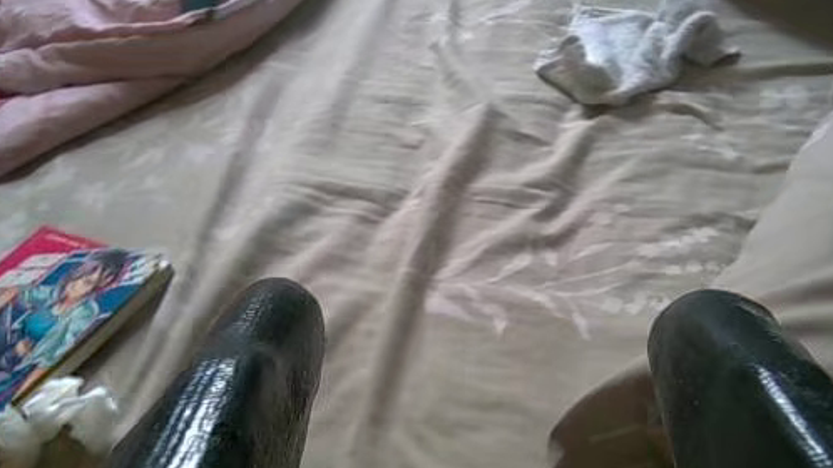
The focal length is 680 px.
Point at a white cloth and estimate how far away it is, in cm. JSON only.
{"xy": [618, 55], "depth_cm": 64.1}
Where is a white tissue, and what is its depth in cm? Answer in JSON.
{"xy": [19, 433], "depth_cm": 40.7}
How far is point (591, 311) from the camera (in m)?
0.47
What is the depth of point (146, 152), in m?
0.64
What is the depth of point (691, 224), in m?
0.52
